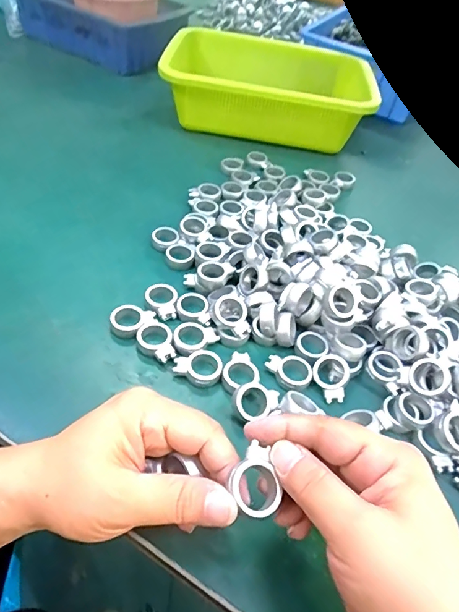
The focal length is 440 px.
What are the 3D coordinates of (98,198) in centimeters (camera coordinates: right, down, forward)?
(-13.5, -11.1, 44.8)

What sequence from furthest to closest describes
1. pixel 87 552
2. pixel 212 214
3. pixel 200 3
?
pixel 200 3 → pixel 87 552 → pixel 212 214

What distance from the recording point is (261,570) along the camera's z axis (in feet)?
0.786

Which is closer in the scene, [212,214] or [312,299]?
[312,299]

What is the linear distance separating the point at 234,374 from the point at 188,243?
142mm

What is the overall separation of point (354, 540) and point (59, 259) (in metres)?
0.308

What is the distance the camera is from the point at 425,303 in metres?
0.358

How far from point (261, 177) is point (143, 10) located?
1.286ft

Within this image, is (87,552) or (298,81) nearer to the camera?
(87,552)

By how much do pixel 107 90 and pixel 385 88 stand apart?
0.400 m

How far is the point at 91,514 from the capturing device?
19.3 cm

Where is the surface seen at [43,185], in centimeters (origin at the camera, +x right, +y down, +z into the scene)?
(-18.7, -12.1, 43.9)

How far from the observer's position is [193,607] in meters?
0.496

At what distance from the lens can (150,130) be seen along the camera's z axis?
0.567 m

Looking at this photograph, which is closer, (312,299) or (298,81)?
(312,299)

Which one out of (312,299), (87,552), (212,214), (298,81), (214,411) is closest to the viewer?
(214,411)

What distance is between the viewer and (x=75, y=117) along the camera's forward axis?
1.871ft

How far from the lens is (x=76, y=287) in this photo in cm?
35.5

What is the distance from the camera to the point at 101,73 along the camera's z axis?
2.159 feet

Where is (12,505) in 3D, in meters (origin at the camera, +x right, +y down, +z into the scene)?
(-0.101, 0.092, 0.202)

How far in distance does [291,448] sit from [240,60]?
0.590m

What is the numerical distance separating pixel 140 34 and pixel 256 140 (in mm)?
245

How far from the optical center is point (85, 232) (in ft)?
1.327
